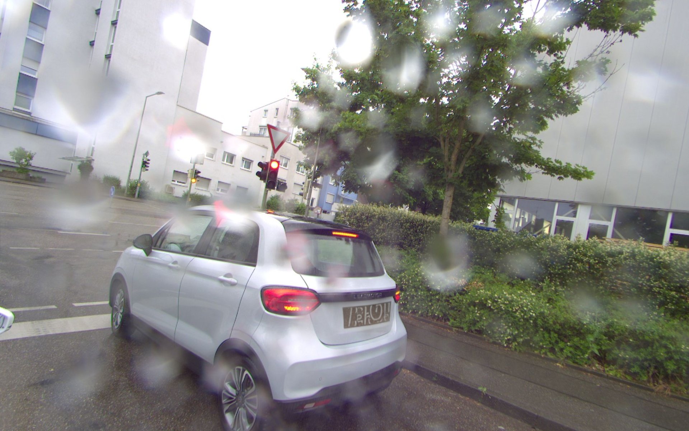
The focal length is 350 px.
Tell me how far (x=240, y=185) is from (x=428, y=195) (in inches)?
1154

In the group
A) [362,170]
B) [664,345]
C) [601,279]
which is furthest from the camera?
[362,170]

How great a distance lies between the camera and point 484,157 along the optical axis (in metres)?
7.82

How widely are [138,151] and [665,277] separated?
35.8 metres

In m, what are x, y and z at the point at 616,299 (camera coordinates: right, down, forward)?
(4.48, 1.18, 5.87)

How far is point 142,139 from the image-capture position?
1251 inches

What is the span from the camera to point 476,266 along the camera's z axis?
814 cm

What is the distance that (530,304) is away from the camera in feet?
17.8

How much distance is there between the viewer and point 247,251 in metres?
3.20

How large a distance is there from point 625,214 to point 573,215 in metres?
4.25

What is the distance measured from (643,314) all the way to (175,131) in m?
37.4

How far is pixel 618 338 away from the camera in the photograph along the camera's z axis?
4816 mm

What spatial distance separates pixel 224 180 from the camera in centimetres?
3998

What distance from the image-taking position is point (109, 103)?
95.8ft

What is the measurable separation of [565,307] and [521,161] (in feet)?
11.4

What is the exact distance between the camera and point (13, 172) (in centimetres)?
2625

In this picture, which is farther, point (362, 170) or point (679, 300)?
point (362, 170)

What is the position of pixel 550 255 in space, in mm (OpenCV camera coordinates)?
(3890, 546, 6736)

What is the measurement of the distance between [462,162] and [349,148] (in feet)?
34.0

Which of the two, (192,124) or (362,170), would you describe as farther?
(192,124)

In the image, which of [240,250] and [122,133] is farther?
[122,133]

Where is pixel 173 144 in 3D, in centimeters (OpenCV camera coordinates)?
(-1682, -758, 3455)

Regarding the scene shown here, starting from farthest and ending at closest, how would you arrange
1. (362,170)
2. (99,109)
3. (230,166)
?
(230,166) > (99,109) > (362,170)
